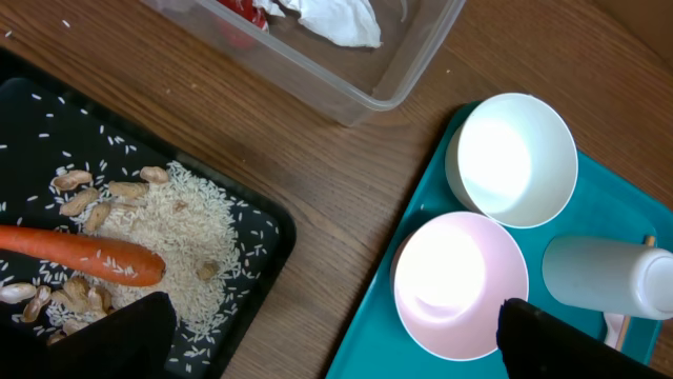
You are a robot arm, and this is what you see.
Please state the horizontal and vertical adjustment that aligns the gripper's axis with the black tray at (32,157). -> Aligning the claw with the black tray at (32,157) in gripper coordinates takes 24.1 centimeters to the left and 2.1 centimeters down.
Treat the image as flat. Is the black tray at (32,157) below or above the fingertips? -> The black tray at (32,157) appears above the fingertips in the image.
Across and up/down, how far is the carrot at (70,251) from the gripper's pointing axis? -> Aligning the claw with the carrot at (70,251) in the gripper's own frame takes 19.8 centimeters to the left and 7.8 centimeters down.
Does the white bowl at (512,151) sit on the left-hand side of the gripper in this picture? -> no
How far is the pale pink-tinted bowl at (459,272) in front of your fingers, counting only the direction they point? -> Estimated 18.7 centimeters.
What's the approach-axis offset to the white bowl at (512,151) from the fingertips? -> 25.9 centimeters from the fingertips.
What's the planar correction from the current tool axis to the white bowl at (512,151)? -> Aligning the claw with the white bowl at (512,151) in the gripper frame takes 17.8 centimeters to the right and 4.4 centimeters down.
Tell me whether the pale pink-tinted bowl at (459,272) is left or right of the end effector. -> Confirmed: right.
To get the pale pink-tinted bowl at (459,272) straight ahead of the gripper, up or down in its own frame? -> To aim directly at the pale pink-tinted bowl at (459,272), the end effector must shift, in its own frame, down.
